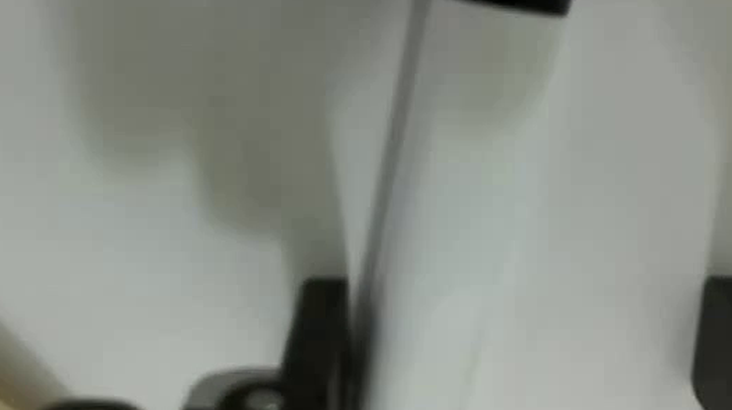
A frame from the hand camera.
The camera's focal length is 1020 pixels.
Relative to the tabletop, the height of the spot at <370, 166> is 0 cm.
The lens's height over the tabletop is 14 cm.
